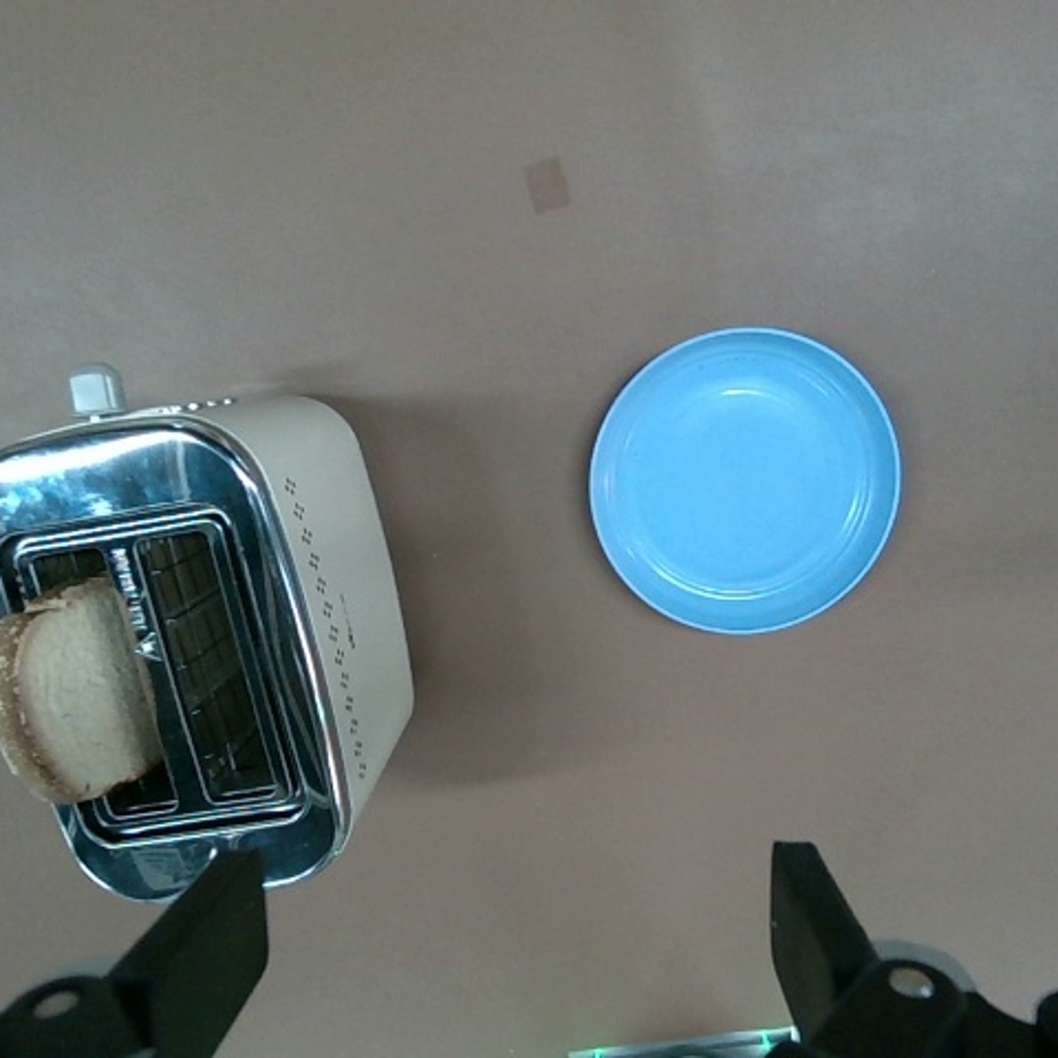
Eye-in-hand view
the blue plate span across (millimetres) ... 198
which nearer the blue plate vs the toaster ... toaster
